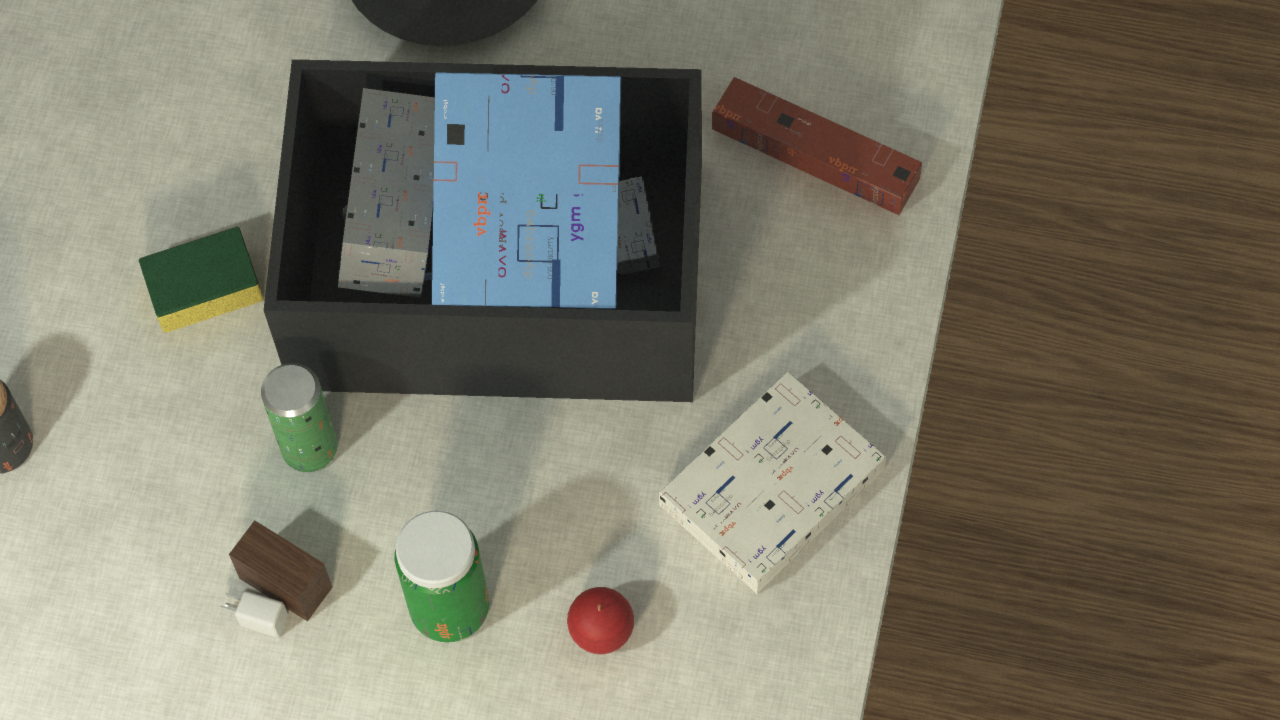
Depth of the charger at column 258, row 613 from the viewer in metres? 2.47 metres
Please estimate how far the box at column 772, row 481 lies from the block at column 281, row 570. (Unit: metres) 0.45 metres
I'd like the distance from the camera to the box at column 772, row 481. (Unit: metres) 2.52 metres
Pick the farther one: the point at column 1186, row 222 or the block at column 281, row 570. The point at column 1186, row 222
Tell me the distance from the camera to the sponge at column 200, row 279. (Unit: metres) 2.61 metres
What depth does the camera see the point at column 361, row 99 at in metres? 2.60 metres
The point at column 309, row 441 — depth in metres? 2.50 metres
From the viewpoint of this shot, is the point at column 222, row 641 under 5 metres away? Yes
